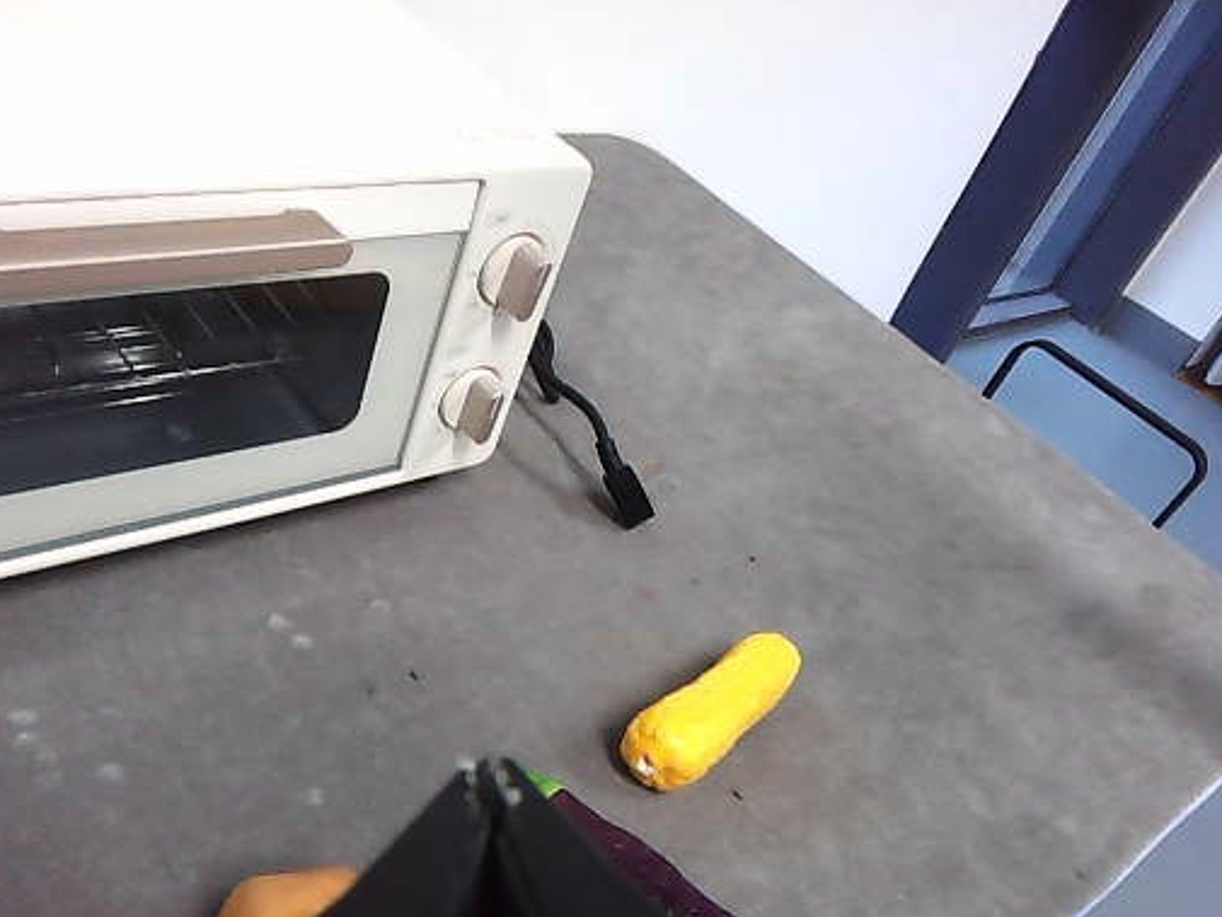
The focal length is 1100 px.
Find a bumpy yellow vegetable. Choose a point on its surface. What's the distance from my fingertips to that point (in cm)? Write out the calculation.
Where the fingertips would meet: pixel (499, 838), depth: about 12.3 cm
Bumpy yellow vegetable: pixel (683, 731), depth: about 49.5 cm
Ahead = object depth - fingertip depth = 49.5 - 12.3 = 37.2 cm
Right of the fingertips: about 8.6 cm
Down from the fingertips: about 4.1 cm
Straight-line distance = sqrt(ahead^2 + right^2 + down^2) = sqrt(37.2^2 + 8.6^2 + 4.1^2) = 38.4 cm
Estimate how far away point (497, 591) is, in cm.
58.0
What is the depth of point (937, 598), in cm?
68.6
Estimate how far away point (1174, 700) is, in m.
0.677
